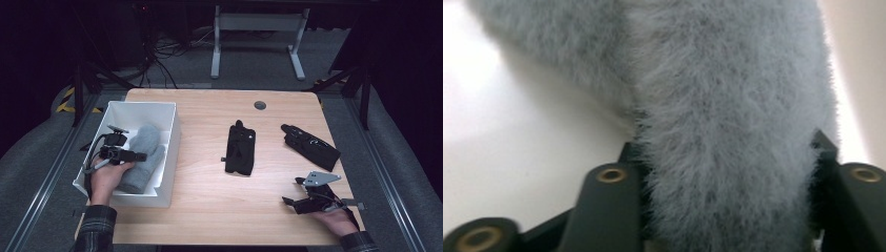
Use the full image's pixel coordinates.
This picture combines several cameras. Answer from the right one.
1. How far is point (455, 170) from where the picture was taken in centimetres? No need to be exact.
13 cm
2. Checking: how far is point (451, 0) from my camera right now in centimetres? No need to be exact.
13 cm
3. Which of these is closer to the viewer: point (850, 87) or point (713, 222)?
point (713, 222)
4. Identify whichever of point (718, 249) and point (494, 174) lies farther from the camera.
point (494, 174)
